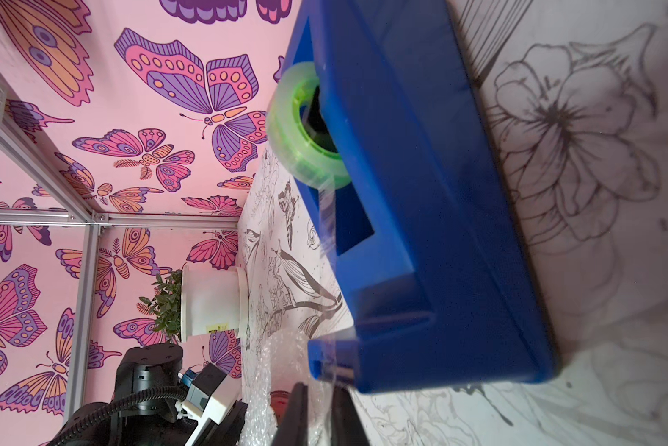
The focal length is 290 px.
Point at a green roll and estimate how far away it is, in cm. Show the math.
Pixel: (316, 165)
Edges: (282, 73), (318, 188)
Apparent size = sqrt((318 - 282)^2 + (188 - 73)^2) = 121 px
Real size ≈ 5.0 cm
Depth = focal length * real size / apparent size = 290 * 5.0 / 121 = 12.0 cm
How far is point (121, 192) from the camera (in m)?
0.706
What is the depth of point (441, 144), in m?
0.099
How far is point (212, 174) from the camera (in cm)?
66.1
